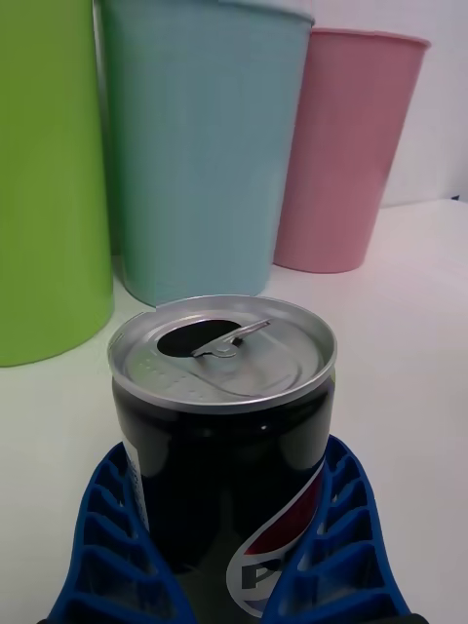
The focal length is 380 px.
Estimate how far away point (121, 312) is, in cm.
33.6
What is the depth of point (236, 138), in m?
0.27
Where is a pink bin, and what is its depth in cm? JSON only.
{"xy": [353, 104], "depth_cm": 34.0}
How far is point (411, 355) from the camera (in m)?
0.31
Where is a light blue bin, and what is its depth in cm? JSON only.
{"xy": [202, 122], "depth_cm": 25.5}
